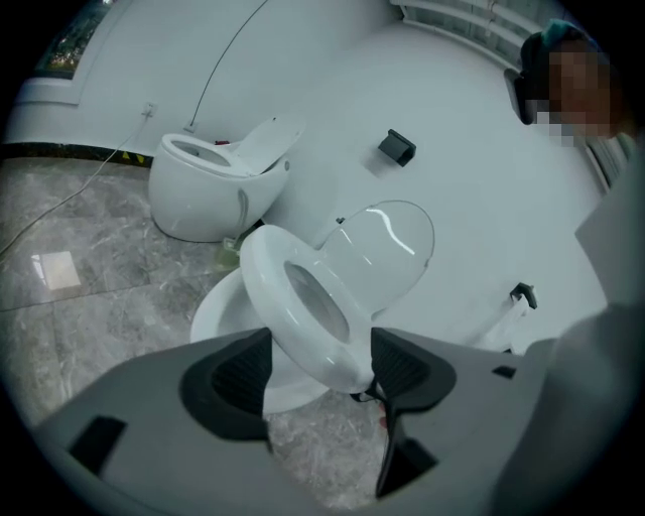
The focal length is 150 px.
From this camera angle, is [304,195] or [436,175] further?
[304,195]

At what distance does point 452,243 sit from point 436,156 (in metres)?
0.47

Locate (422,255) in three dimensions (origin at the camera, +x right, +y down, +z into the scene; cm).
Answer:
(35.4, -0.6, 48.2)

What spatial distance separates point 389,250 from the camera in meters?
0.52

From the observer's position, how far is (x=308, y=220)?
0.98m

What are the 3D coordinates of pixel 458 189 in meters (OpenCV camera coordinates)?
(0.702, -0.349, 0.597)

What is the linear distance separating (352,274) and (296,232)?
61.0 cm

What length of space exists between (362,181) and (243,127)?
1.07 m

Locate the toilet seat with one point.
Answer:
(271,292)

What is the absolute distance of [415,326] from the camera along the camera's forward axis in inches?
29.80

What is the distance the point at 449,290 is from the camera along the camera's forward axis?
665 millimetres

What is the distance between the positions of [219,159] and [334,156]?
66.5cm

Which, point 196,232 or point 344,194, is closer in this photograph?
point 196,232

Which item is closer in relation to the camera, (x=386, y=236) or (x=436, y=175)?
(x=386, y=236)

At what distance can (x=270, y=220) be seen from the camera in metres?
1.12

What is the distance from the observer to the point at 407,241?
1.649ft

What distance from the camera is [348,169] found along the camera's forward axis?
83.6 centimetres

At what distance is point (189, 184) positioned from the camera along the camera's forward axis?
0.43 m
